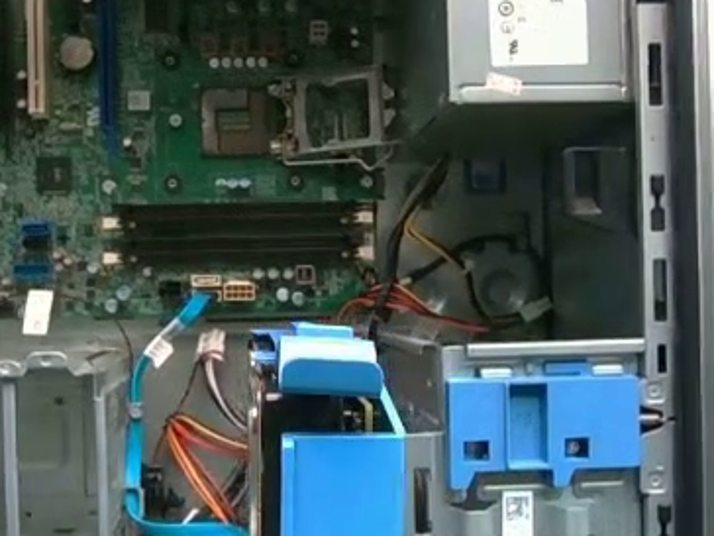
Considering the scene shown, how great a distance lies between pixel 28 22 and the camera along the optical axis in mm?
440

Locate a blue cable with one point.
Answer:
(128, 462)

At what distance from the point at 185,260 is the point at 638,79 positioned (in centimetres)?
26.0

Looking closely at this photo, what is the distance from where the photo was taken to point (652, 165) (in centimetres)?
34.6

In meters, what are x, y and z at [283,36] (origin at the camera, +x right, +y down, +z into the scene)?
(-0.045, -0.140, 0.472)

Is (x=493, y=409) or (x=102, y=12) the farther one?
(x=102, y=12)

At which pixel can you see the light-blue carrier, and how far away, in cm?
(340, 509), 11.5 cm

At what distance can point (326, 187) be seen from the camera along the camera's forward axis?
0.48 metres

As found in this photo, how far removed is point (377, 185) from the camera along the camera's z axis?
485 millimetres

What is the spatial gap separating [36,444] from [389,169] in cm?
27.9

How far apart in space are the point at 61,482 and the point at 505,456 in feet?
0.93

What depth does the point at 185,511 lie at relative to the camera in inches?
18.47

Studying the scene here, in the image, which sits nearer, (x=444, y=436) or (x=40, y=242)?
(x=444, y=436)

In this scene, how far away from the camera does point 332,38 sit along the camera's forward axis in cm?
47.5

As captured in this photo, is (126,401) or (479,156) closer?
(126,401)

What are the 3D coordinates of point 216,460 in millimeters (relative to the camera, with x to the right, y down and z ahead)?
(-79, 108, 426)

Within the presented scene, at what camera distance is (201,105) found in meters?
0.47

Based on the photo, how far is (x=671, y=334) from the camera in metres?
0.34

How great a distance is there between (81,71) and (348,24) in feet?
0.54
